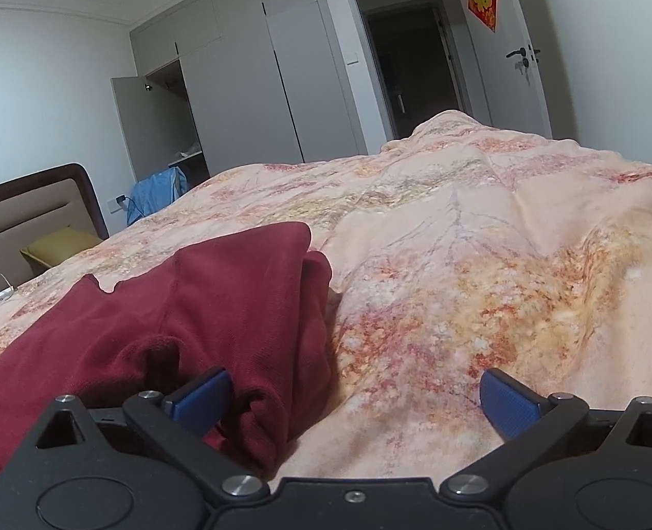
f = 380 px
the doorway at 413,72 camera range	13ft
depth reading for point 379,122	9ft
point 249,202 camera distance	4ft
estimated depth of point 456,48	12ft
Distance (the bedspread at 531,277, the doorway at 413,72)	15ft
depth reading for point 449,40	12ft
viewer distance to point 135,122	10ft
